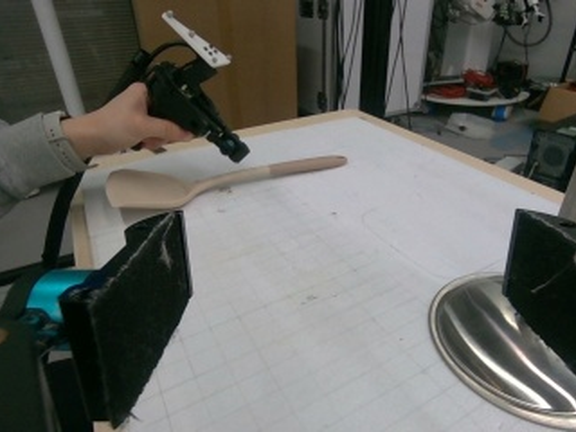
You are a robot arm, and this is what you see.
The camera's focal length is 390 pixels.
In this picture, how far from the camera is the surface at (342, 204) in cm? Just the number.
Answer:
48
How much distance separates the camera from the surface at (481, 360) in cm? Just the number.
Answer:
27
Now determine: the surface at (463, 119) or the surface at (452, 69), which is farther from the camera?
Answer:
surface at (452, 69)
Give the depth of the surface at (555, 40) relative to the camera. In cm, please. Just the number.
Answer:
309
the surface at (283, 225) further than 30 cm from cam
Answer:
Yes
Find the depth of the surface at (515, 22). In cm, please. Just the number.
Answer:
293
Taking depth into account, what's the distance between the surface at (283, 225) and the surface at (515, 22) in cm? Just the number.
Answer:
340
